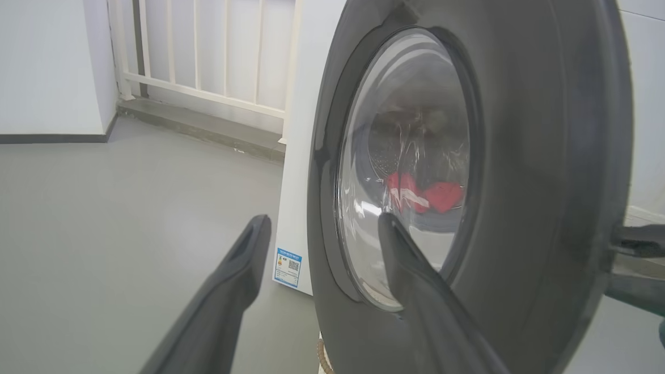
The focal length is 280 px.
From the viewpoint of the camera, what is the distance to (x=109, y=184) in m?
1.003

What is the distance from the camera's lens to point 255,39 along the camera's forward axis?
121.0 centimetres

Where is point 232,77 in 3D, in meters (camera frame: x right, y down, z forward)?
(-0.498, -0.545, 1.335)

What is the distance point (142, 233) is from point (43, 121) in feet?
3.076

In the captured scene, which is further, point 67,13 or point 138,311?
point 67,13

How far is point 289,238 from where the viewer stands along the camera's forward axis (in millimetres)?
655

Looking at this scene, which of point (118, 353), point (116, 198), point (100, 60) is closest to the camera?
point (118, 353)

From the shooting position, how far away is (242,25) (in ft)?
3.913

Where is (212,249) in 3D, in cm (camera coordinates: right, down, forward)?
(-35.4, 18.7, 81.5)

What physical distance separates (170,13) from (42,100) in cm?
69.5

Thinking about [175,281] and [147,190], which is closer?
[175,281]

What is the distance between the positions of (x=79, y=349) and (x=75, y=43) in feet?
4.112

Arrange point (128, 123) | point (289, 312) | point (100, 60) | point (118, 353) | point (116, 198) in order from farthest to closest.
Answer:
point (128, 123), point (100, 60), point (116, 198), point (289, 312), point (118, 353)

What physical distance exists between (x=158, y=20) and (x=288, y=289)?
1424mm

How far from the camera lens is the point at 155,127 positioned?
1562mm

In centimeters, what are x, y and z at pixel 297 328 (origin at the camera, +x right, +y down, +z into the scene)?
(-8.0, 32.5, 64.0)

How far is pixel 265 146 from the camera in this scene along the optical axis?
4.606 ft

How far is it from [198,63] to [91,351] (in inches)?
50.27

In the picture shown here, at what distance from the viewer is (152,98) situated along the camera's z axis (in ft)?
5.158

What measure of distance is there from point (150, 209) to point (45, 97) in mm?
839

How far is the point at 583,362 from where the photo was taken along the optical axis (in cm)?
69.3

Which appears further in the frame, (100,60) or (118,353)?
(100,60)

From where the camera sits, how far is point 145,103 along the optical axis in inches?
61.39
